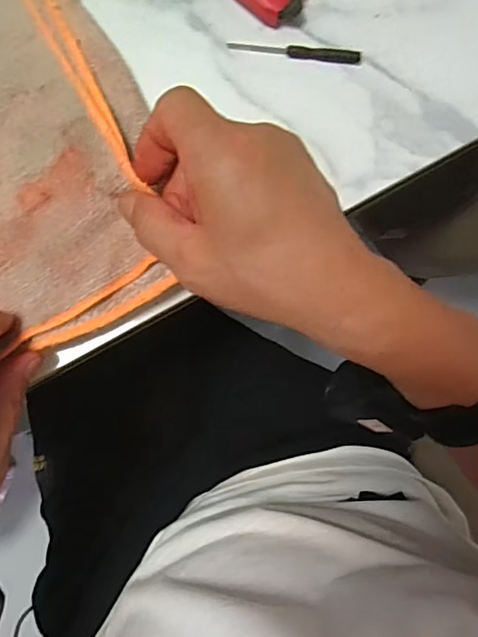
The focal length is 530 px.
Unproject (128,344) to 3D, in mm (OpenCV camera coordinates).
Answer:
(-90, 21, 433)

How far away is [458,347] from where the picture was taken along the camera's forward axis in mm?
256

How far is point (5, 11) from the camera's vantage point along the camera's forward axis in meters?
0.30

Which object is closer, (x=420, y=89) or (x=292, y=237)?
(x=292, y=237)

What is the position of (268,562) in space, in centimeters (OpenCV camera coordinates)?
(1.9, 15.5, 33.7)

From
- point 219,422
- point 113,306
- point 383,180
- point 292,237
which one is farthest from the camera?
point 219,422

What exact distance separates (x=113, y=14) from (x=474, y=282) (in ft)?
3.76

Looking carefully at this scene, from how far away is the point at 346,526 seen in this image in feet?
1.19

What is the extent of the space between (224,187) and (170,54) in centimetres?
14.6

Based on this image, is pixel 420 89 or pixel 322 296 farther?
pixel 420 89

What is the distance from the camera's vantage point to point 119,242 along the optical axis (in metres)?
0.29

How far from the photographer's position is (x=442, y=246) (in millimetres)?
549

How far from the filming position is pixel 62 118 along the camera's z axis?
0.969 ft

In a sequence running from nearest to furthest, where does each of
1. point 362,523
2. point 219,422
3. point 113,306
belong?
1. point 113,306
2. point 362,523
3. point 219,422

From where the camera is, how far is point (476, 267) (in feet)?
1.80

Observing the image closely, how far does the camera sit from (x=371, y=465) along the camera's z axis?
0.47 meters

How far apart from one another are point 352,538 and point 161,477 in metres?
0.17

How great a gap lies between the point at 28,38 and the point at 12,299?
0.15m

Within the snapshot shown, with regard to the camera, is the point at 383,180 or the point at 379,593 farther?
the point at 383,180

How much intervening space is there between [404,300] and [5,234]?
21.3cm

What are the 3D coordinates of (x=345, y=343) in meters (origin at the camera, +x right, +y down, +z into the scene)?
(0.049, 0.011, 0.241)

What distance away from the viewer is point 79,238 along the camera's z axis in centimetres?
28.7

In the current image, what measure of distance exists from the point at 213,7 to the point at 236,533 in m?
0.34
